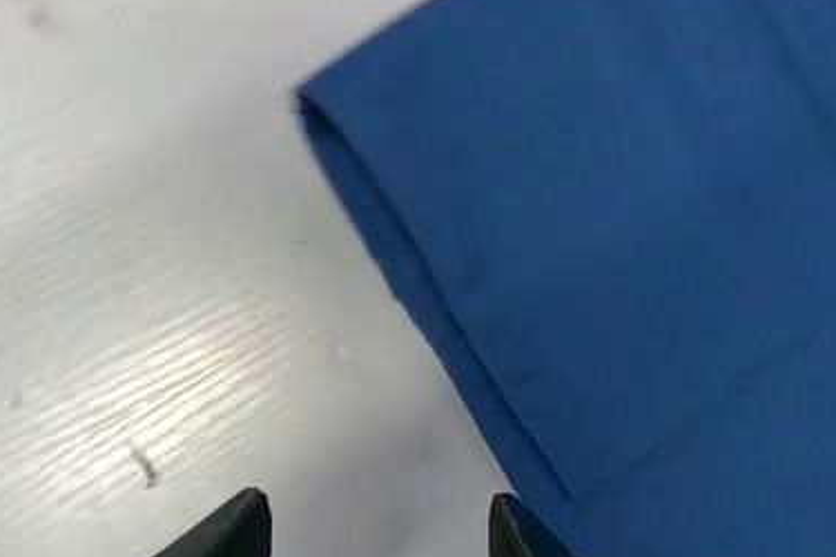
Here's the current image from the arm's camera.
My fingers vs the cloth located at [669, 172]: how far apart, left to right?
8.2 centimetres to the right
